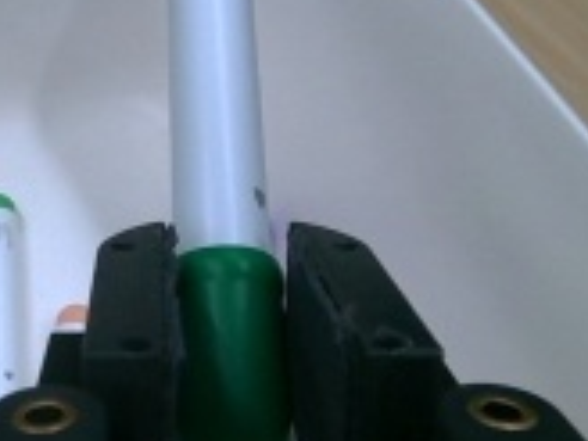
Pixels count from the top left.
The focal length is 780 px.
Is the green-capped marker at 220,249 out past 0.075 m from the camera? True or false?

true

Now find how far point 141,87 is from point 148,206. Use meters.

approx. 0.054 m

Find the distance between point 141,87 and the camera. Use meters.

approx. 0.327 m

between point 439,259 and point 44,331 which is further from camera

point 44,331

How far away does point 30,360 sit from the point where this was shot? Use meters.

approx. 0.260 m

